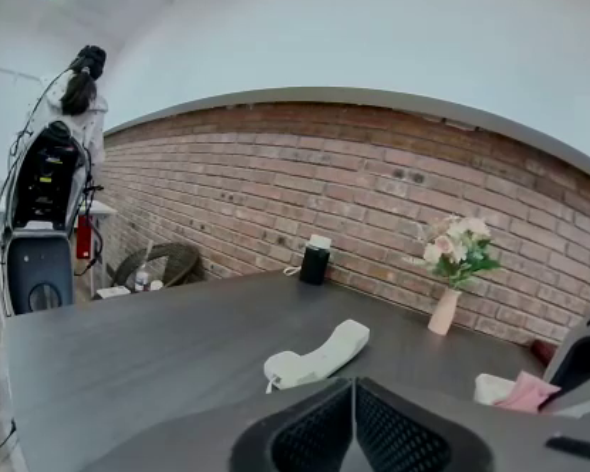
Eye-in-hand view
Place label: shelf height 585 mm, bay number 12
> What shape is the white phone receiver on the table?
It is long and slightly curved, with a thicker part at each end.
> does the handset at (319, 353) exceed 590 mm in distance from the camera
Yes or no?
No
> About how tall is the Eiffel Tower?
The Eiffel Tower is about 330 metres tall.
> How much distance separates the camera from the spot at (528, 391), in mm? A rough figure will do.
Approximately 92 mm
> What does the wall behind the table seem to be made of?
It seems to be made of reddish bricks.
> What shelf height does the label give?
585 mm
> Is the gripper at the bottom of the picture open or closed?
It looks closed or very nearly closed, with its two black fingers close together.
